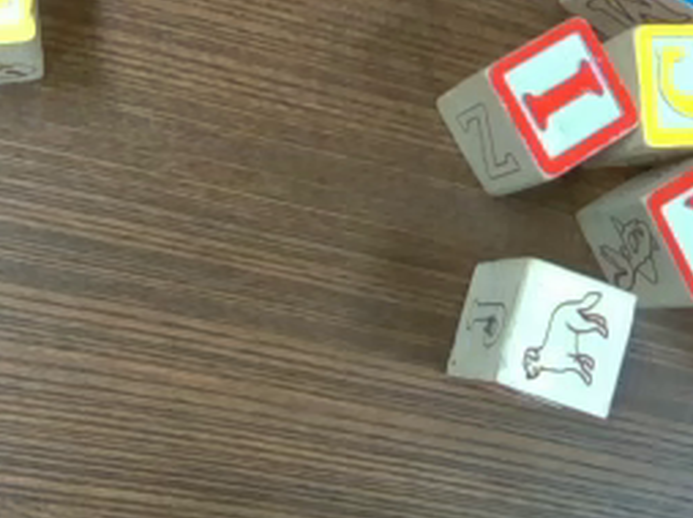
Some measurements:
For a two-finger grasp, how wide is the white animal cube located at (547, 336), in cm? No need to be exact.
4 cm
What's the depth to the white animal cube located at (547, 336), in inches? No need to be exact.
8 in
